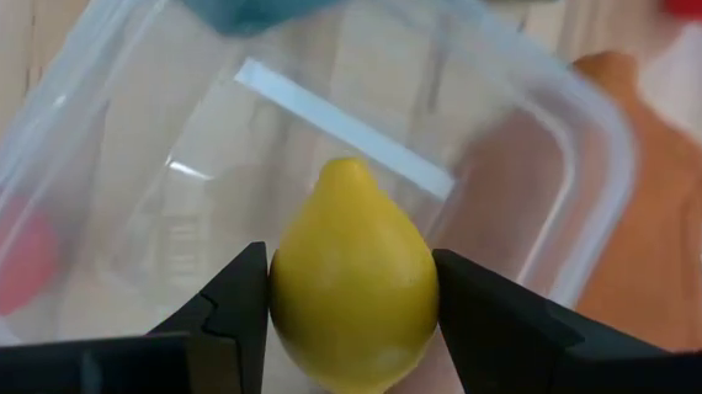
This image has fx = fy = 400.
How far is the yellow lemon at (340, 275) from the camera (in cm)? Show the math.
True span ≈ 4.4 cm
Endpoints: (292, 223), (419, 360)
Span in the image = √((419 − 292)² + (360 − 223)²) = 187 px
Distance = focal length × true span / span in the image = 400 × 4.4 / 187 = 9.4 cm
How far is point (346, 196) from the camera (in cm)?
9.5
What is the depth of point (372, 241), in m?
0.089
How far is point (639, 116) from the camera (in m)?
0.214
